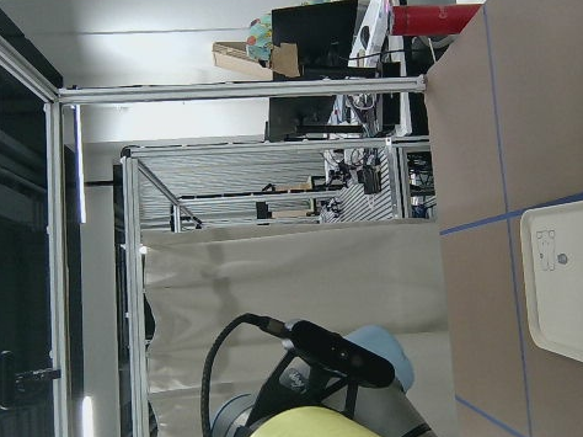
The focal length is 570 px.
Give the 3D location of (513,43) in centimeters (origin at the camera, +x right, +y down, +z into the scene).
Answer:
(37.5, -29.5, 94.9)

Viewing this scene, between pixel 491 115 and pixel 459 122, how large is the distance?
172 millimetres

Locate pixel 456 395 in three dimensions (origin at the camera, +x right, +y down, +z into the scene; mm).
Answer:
(398, 427, 1355)

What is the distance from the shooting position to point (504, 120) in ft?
3.279

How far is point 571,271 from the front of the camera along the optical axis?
807 mm

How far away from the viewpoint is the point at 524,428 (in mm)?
995

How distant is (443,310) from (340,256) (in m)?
0.403

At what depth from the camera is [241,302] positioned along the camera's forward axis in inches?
75.74

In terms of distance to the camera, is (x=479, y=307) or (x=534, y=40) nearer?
(x=534, y=40)

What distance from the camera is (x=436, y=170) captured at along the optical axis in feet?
4.586

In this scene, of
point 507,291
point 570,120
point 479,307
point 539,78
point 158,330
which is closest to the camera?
point 570,120

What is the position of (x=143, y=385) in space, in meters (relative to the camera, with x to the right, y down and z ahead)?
(-0.477, 0.540, 1.850)

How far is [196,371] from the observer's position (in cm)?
187.8

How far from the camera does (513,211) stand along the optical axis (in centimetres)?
98.9

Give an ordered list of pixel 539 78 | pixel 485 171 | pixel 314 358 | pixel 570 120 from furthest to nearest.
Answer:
pixel 485 171
pixel 539 78
pixel 570 120
pixel 314 358

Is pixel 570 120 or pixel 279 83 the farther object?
pixel 279 83

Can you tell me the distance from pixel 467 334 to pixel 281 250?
31.97 inches

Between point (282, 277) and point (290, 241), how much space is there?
12.4 centimetres

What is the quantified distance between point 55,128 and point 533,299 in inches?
43.89

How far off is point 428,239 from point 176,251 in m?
0.862

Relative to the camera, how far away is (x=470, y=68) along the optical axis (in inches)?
44.89

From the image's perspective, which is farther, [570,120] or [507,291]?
[507,291]

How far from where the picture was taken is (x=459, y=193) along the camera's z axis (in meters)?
1.250
